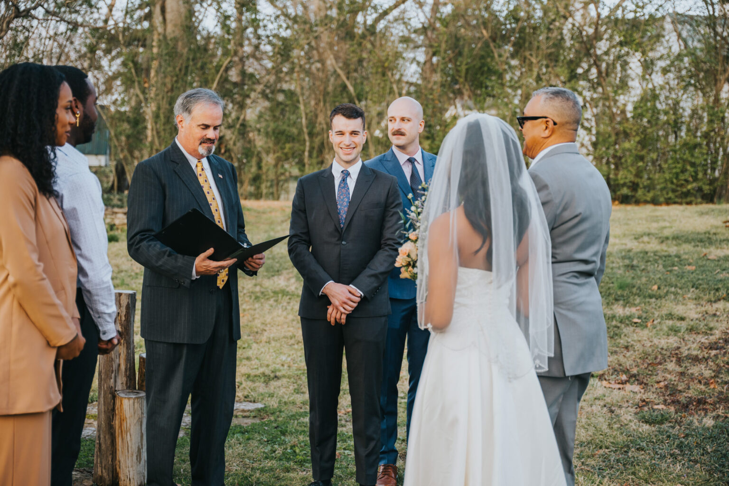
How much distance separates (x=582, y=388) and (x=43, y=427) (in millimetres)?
2577

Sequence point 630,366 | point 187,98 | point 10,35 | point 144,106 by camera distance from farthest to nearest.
point 144,106 > point 10,35 > point 630,366 > point 187,98

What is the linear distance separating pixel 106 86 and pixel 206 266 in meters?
12.9

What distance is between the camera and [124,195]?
15.8 metres

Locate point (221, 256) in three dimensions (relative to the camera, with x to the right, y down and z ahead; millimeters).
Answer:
(-818, 77, 3561)

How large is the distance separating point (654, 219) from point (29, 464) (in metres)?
12.7

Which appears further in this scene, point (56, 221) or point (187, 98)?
point (187, 98)

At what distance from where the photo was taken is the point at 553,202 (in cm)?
313

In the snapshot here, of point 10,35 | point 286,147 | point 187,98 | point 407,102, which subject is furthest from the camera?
point 286,147

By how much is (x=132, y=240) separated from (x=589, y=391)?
14.7 feet

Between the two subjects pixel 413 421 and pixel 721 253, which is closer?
pixel 413 421

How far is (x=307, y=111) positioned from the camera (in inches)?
656

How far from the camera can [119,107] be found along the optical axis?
581 inches

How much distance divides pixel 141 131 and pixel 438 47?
296 inches

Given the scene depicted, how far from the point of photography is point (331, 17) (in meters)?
15.5

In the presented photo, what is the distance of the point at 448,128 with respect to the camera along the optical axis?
15.1 metres

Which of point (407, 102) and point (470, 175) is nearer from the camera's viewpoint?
point (470, 175)

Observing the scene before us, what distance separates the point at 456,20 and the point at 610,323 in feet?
33.6

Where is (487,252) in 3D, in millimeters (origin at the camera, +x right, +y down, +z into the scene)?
(560, 42, 2846)

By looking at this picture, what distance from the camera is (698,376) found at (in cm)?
613

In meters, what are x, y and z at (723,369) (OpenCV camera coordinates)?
(3.57, 1.26, 6.20)

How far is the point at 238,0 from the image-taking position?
14750mm

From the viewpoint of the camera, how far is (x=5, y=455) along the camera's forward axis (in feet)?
7.62
